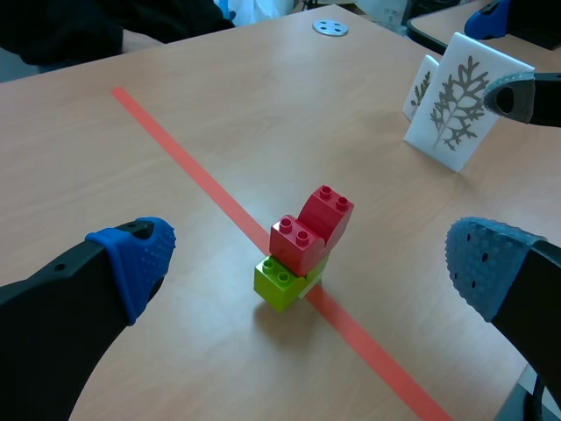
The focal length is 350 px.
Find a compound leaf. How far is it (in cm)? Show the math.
Position in the image: (460, 115)
Edge pixels: (446, 145), (475, 62)
Size in pixels = √((475 − 446)² + (145 − 62)²) = 88 px
Actual size ≈ 10.0 cm
Depth = focal length × actual size ÷ size in pixels = 350 × 10.0 ÷ 88 = 39.8 cm
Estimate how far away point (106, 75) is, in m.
0.488
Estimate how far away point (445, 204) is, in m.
0.400
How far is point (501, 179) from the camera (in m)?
0.438
